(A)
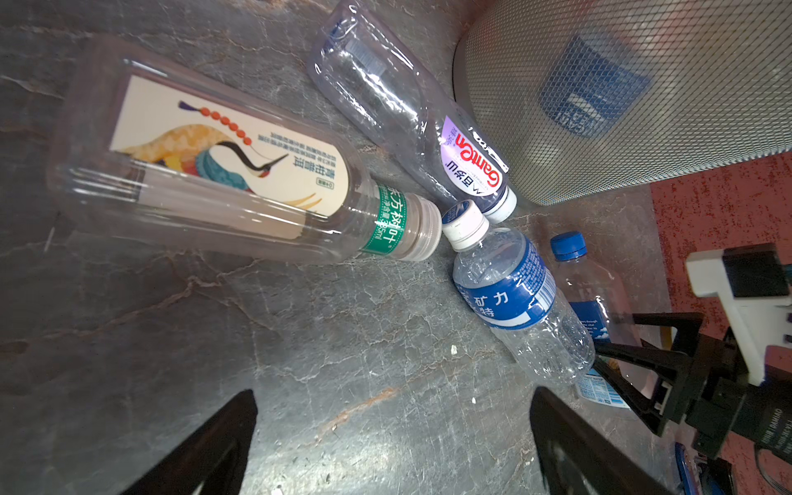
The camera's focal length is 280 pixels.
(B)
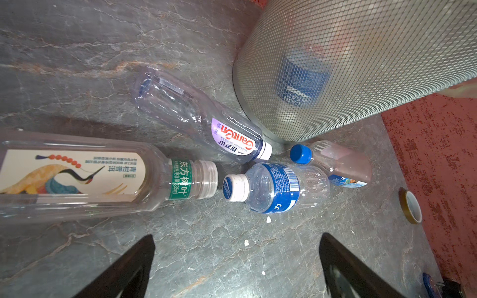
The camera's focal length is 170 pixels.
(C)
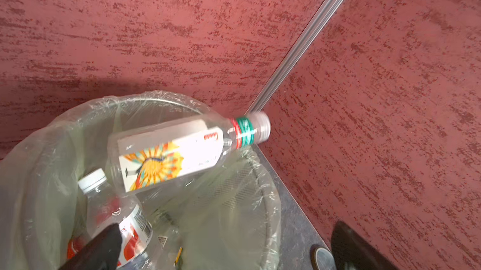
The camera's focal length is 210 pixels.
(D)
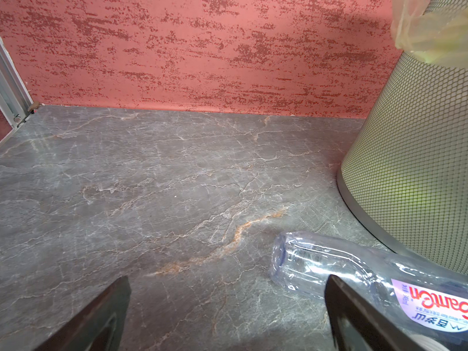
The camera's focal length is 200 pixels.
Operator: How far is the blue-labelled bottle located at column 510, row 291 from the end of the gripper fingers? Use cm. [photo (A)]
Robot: 13.2
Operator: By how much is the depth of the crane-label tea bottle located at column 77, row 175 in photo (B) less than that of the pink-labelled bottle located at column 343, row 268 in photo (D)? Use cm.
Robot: 4.5
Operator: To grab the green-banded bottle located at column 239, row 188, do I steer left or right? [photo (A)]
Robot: left
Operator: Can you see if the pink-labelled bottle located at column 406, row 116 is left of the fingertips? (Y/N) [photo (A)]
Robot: N
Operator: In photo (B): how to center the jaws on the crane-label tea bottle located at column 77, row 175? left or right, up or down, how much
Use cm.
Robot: 11.1 left, then 1.9 up
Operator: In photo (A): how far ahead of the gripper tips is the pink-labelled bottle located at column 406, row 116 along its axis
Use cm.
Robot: 13.0
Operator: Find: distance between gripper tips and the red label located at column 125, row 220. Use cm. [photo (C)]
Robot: 25.0
